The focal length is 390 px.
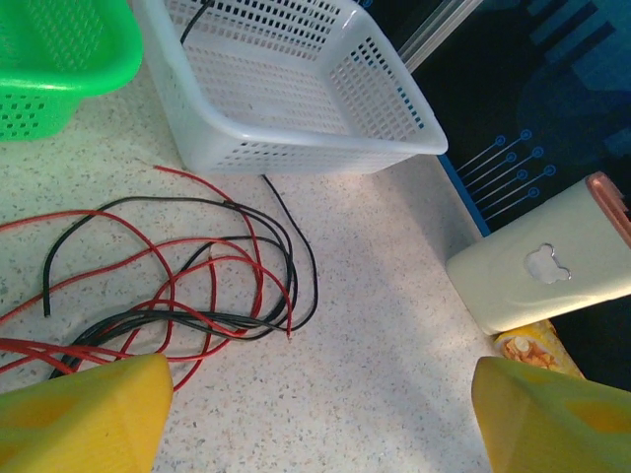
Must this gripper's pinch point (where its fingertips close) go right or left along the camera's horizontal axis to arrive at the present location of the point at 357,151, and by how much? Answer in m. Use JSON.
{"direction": "right", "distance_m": 0.038}

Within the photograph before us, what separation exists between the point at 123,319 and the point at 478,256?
0.420 meters

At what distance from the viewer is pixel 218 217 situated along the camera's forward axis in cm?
35.3

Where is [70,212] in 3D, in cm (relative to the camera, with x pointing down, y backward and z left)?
(-1.7, -27.3, 17.6)

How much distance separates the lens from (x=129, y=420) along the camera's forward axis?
7.6cm

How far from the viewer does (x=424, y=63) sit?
0.777m

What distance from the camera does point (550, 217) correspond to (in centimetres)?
42.9

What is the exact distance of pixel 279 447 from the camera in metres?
0.283

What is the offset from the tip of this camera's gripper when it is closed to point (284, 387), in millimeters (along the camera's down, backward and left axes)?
(88, -216, 26)

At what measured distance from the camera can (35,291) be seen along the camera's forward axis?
0.242 metres

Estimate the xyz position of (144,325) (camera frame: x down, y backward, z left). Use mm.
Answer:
(63, -270, 121)

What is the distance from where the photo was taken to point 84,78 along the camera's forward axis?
224 millimetres

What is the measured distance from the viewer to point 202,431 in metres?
0.259

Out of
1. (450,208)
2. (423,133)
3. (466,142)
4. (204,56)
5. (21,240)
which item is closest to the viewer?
(21,240)

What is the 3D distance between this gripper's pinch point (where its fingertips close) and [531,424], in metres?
0.045

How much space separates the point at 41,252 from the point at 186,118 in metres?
0.142

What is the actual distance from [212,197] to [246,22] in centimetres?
25.5

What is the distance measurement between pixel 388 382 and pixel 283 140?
25.2cm

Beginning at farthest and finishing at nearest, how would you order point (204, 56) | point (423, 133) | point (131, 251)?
point (423, 133) > point (204, 56) > point (131, 251)

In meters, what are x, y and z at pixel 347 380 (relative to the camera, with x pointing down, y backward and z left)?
(0.132, -0.349, -0.029)

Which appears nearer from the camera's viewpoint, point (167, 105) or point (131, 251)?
point (131, 251)

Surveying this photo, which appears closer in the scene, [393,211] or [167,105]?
[167,105]

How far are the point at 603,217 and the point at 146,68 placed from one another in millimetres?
493

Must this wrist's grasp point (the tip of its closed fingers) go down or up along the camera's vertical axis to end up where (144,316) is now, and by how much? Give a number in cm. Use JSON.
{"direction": "down", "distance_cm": 2.2}

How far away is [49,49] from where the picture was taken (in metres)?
0.305

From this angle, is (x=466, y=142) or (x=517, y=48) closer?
(x=517, y=48)

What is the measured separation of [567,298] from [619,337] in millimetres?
246
